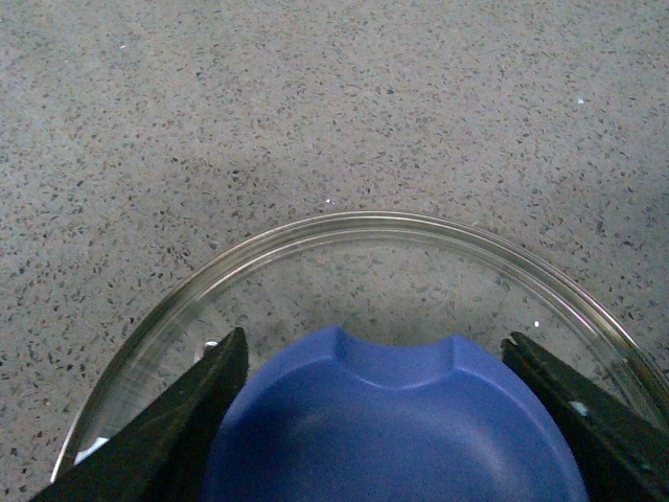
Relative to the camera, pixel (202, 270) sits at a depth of 14 cm.
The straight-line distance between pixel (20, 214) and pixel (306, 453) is 15 cm.
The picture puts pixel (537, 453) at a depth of 7 cm.
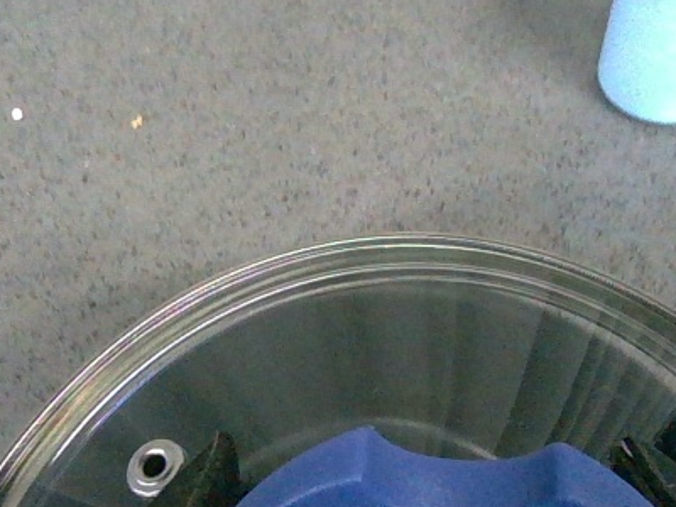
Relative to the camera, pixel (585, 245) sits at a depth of 27 cm.
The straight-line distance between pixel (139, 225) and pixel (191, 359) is 16 cm.
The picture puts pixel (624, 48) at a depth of 30 cm.
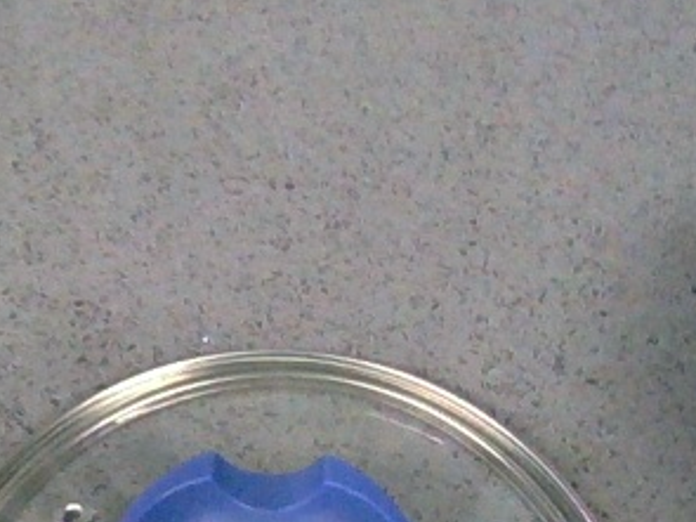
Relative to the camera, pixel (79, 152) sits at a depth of 33 cm.
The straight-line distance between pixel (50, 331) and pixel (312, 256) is 9 cm.
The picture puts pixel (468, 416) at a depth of 27 cm.
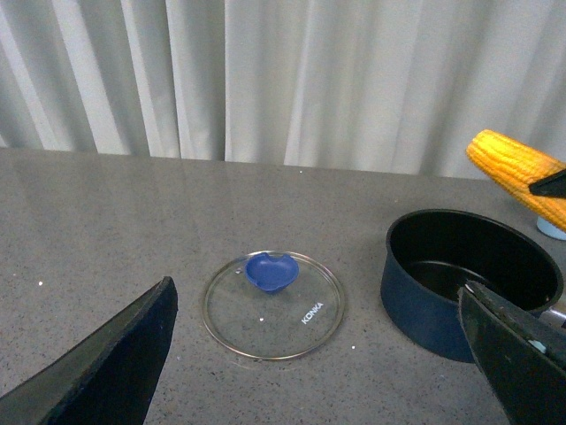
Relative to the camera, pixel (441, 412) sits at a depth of 31 cm.
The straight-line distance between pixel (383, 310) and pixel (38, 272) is 45 cm.
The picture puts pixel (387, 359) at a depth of 36 cm.
